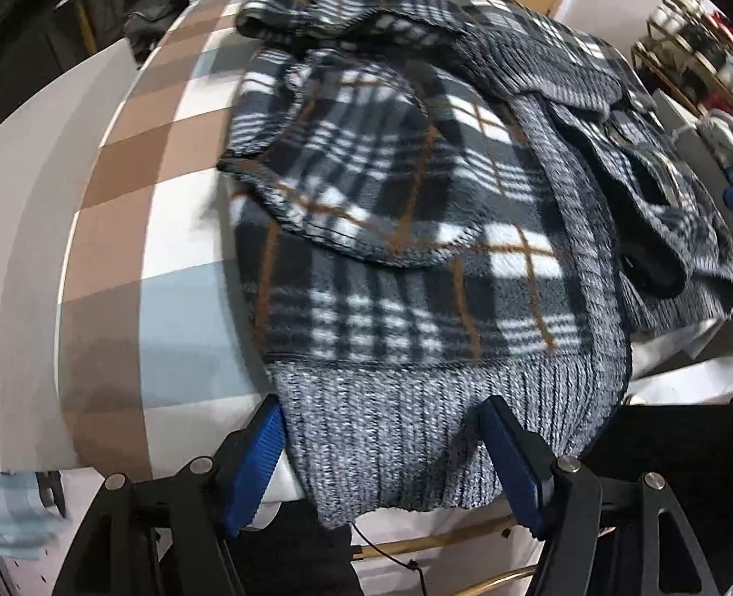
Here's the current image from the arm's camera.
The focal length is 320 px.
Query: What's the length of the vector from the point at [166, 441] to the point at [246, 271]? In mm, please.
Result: Approx. 72 mm.
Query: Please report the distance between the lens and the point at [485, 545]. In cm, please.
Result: Approx. 40.8 cm.
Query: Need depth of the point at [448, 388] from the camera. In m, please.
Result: Approx. 0.105 m.
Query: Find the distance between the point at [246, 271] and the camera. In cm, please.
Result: Approx. 11.0 cm.
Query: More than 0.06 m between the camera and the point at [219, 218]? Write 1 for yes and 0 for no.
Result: 1
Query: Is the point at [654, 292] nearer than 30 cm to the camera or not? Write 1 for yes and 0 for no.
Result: 1
